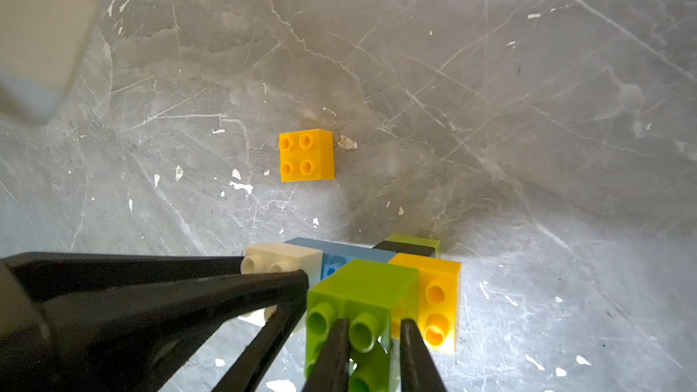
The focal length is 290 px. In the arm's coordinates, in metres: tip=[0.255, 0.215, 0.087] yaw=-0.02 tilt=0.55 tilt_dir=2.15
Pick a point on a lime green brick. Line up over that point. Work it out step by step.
Lime green brick: at (419, 241)
Where the gripper would land: (373, 333)
Gap right in the image ≈ 0.002 m
Gap up in the image ≈ 0.011 m
Image right, in the arm's axes = (cos(yaw), sin(yaw)) = (cos(-0.02), sin(-0.02)) = (1.000, -0.020)
Image up, in the arm's axes = (-sin(yaw), cos(yaw)) = (0.020, 1.000)
Move = gap right · image right + gap up · image up = 0.002 · (1.000, -0.020) + 0.011 · (0.020, 1.000) = (0.002, 0.011) m
Target = tip + move = (0.255, 0.215) + (0.002, 0.011) = (0.257, 0.226) m
Length of the move = √(0.002² + 0.011²) = 0.011 m
Already lined up (within 0.02 m)? 0.011 < 0.02, so yes
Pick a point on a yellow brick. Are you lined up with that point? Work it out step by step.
Yellow brick: at (307, 162)
Where the gripper would land: (373, 333)
Gap right in the image ≈ -0.066 m
Gap up in the image ≈ 0.053 m
Image right, in the arm's axes = (cos(yaw), sin(yaw)) = (cos(-0.02), sin(-0.02)) = (1.000, -0.020)
Image up, in the arm's axes = (-sin(yaw), cos(yaw)) = (0.020, 1.000)
Move = gap right · image right + gap up · image up = -0.066 · (1.000, -0.020) + 0.053 · (0.020, 1.000) = (-0.065, 0.054) m
Target = tip + move = (0.255, 0.215) + (-0.065, 0.054) = (0.190, 0.269) m
Length of the move = √((-0.065)² + 0.054²) = 0.085 m
Lined up (within 0.02 m)? 0.085 ≥ 0.02, so no
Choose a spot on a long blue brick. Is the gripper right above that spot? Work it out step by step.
Long blue brick: at (339, 253)
Where the gripper would land: (373, 333)
Gap right in the image ≈ -0.028 m
Gap up in the image ≈ 0.012 m
Image right, in the arm's axes = (cos(yaw), sin(yaw)) = (cos(-0.02), sin(-0.02)) = (1.000, -0.020)
Image up, in the arm's axes = (-sin(yaw), cos(yaw)) = (0.020, 1.000)
Move = gap right · image right + gap up · image up = -0.028 · (1.000, -0.020) + 0.012 · (0.020, 1.000) = (-0.028, 0.013) m
Target = tip + move = (0.255, 0.215) + (-0.028, 0.013) = (0.227, 0.228) m
Length of the move = √((-0.028)² + 0.013²) = 0.031 m
Lined up (within 0.02 m)? 0.031 ≥ 0.02, so no
